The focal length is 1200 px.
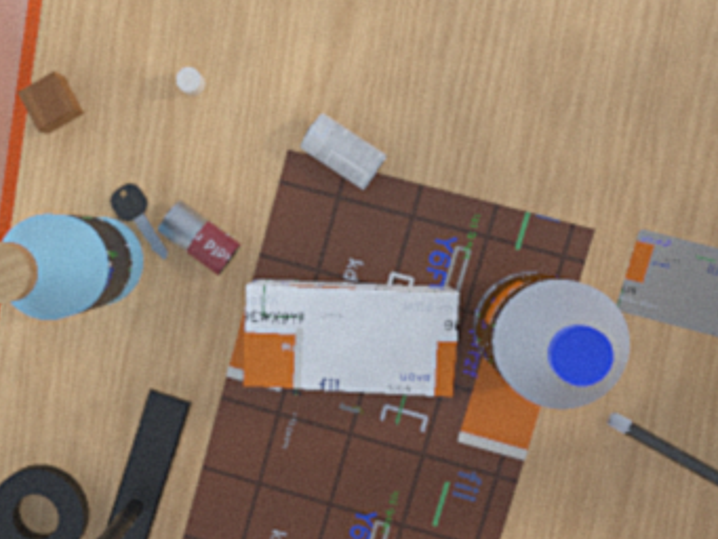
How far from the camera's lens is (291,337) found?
2.376 feet

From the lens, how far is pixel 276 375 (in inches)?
28.54

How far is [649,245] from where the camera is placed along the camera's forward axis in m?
0.798

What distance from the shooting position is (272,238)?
31.38 inches

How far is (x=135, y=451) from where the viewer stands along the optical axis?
791 millimetres

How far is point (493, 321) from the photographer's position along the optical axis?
27.56 inches
